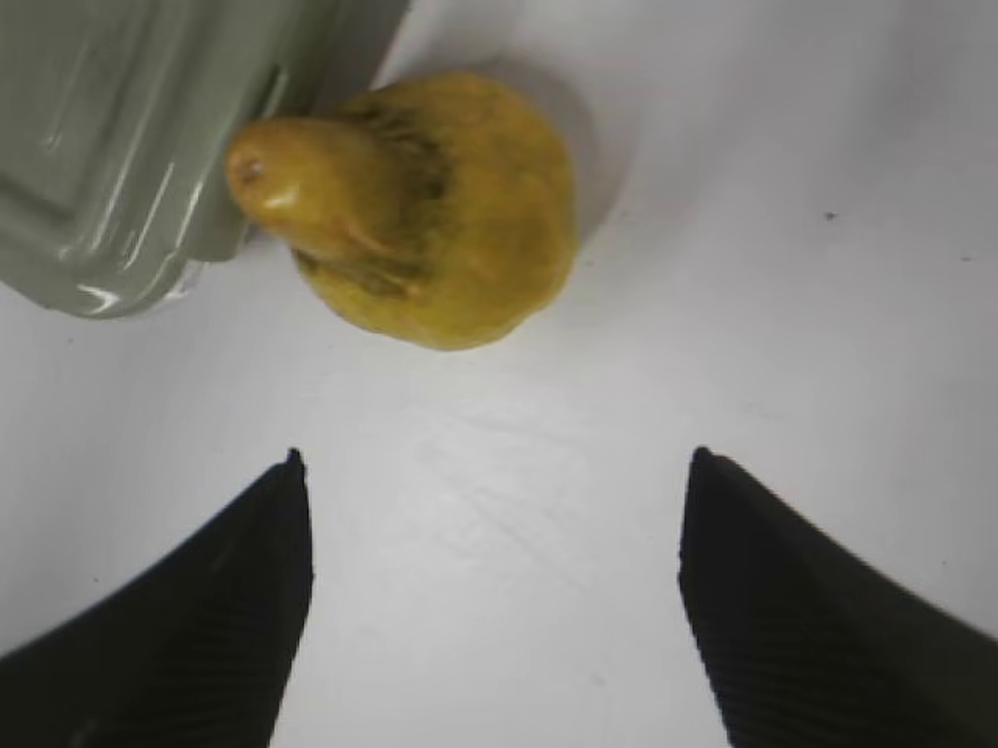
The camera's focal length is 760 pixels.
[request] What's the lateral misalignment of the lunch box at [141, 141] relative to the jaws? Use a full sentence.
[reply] Laterally, the lunch box at [141, 141] lies away from the gripper tips by 3.2 inches to the left.
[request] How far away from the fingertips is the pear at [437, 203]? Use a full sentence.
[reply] Distance from the claw tips to the pear at [437, 203] is estimated at 2.9 inches.
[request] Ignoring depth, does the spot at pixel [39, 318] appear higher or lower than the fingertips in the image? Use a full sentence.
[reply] The spot at pixel [39, 318] is higher in the image.
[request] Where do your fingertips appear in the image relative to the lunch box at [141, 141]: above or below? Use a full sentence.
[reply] The fingertips appear below the lunch box at [141, 141] in the image.
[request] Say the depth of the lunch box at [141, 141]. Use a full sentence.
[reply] The camera sees the lunch box at [141, 141] at a depth of 7.2 inches.
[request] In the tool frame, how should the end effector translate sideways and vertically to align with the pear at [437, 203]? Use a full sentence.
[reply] The alignment correction needed for the pear at [437, 203] in the end effector's frame is 0.4 inches to the left and 1.3 inches up.
